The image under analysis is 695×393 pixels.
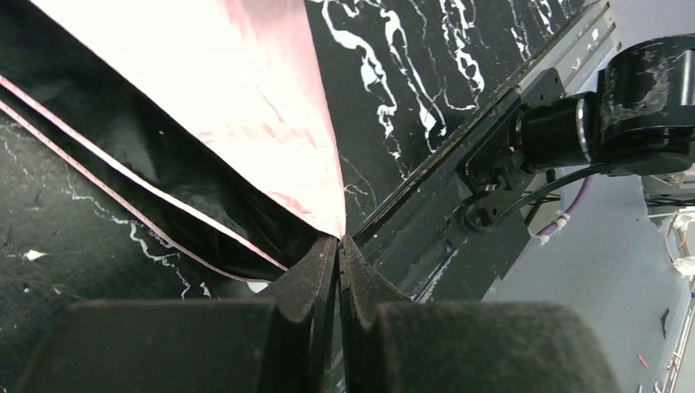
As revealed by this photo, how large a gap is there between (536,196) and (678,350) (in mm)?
528

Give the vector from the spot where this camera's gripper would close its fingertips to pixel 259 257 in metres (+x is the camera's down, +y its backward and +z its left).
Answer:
(0.013, -0.039, 0.041)

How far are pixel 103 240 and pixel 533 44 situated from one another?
0.418m

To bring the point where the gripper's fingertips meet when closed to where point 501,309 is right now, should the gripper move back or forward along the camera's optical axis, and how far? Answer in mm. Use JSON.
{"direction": "back", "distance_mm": 115}

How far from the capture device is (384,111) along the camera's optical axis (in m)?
0.256

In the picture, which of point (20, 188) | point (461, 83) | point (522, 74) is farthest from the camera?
point (522, 74)

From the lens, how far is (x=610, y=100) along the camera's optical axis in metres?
0.255

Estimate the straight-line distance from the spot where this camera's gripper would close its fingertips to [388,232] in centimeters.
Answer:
11.0

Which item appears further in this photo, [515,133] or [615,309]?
[615,309]

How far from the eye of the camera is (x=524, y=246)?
0.344 metres

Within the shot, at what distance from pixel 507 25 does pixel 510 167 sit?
5.81 inches

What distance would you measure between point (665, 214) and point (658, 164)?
0.408m

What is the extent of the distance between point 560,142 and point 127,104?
0.312 meters

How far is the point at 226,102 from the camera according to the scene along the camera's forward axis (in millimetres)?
171

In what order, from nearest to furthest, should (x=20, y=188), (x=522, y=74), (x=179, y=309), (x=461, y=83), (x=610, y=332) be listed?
(x=179, y=309), (x=20, y=188), (x=461, y=83), (x=522, y=74), (x=610, y=332)

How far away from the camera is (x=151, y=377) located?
0.030 m

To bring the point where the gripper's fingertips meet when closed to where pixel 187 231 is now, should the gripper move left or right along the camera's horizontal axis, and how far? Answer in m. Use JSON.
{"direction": "left", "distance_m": 0.075}

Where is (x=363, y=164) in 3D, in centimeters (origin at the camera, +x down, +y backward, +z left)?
(-2.5, -24.3, -1.5)

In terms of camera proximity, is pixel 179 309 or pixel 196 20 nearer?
pixel 179 309

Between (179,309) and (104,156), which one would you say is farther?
(104,156)

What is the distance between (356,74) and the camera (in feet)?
0.799

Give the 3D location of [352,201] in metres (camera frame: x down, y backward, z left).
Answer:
(0.001, -0.237, -0.007)

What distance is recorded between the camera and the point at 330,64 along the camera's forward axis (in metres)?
0.232

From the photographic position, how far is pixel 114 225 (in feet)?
0.535

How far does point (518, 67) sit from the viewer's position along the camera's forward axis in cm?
35.3

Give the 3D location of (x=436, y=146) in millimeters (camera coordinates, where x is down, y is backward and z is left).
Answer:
(-43, -283, -76)

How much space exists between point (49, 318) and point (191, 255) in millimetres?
61
